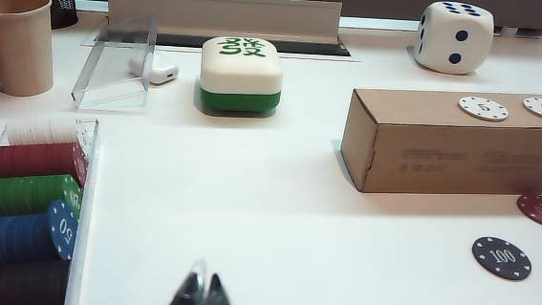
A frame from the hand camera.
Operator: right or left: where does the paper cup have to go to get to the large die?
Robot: Right.
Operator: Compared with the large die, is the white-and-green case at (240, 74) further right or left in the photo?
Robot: Left.
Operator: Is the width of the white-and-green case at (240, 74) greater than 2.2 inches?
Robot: Yes.
